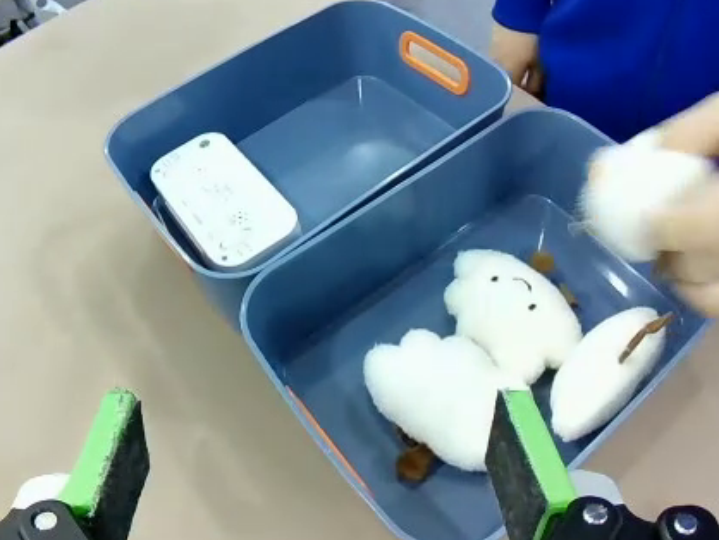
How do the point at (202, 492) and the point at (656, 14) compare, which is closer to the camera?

point at (202, 492)

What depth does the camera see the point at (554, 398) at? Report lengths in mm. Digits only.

335

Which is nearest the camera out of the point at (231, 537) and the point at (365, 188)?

point at (231, 537)

